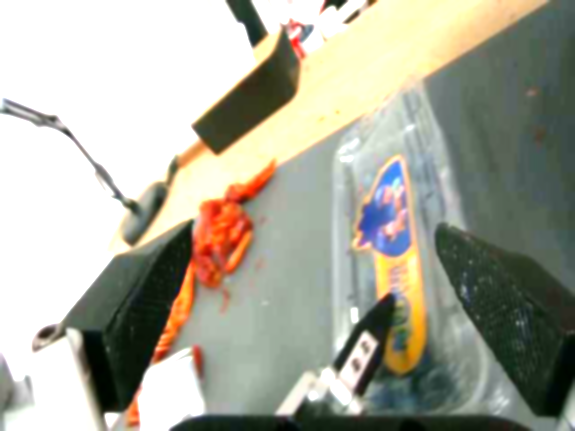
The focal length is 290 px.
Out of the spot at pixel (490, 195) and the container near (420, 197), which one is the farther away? container near (420, 197)
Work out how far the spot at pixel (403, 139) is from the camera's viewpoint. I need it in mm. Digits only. 323
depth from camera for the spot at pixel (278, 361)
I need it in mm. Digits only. 291
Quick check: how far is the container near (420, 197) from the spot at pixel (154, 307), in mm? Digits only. 253
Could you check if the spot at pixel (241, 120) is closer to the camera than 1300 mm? Yes
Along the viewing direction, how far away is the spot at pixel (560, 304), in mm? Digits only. 71
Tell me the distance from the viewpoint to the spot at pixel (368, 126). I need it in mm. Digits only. 372
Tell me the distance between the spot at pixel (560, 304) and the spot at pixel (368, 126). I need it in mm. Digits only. 319
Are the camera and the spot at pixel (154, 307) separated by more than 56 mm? Yes
